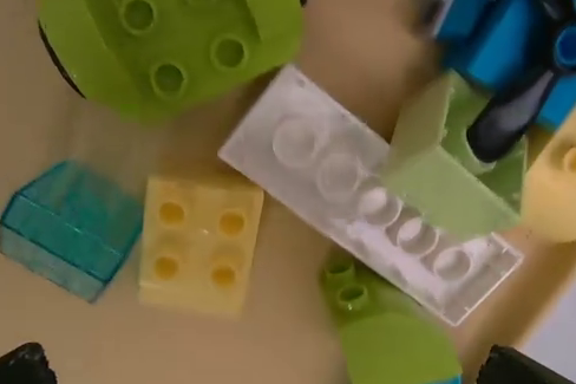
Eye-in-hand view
**Along the camera's left-right direction, which way would the studded yellow block at pixel <201, 222> have to move to get closer to the white block at pixel <298, 144>: left or right?**
right

**For someone looking through this camera's viewfinder, is the studded yellow block at pixel <201, 222> on their left or right?**
left

